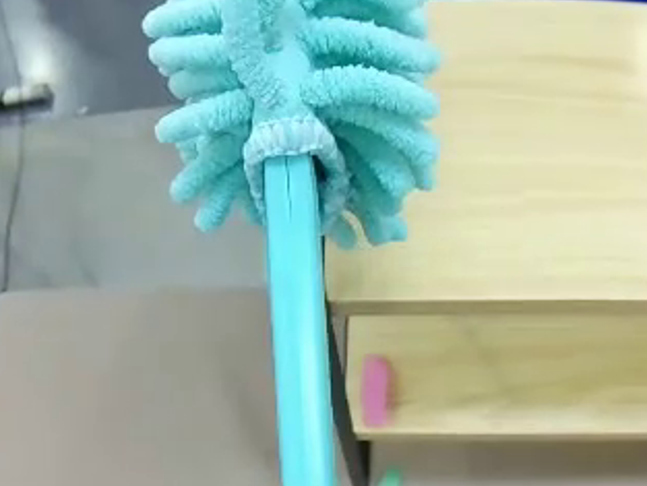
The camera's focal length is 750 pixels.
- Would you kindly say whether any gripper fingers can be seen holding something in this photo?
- No gripper fingers are visible
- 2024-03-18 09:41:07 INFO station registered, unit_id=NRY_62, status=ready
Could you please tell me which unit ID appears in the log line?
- The unit ID in the log line is NRY_62.
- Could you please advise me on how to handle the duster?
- Hold it by its handle and avoid squashing the soft, fluffy head.
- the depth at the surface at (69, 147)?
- about 210 cm
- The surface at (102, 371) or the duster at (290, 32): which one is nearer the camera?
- the duster at (290, 32)
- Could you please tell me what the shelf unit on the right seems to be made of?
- Light-coloured wood
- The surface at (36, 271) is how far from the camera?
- about 187 cm
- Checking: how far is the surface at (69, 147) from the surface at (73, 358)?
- about 153 cm
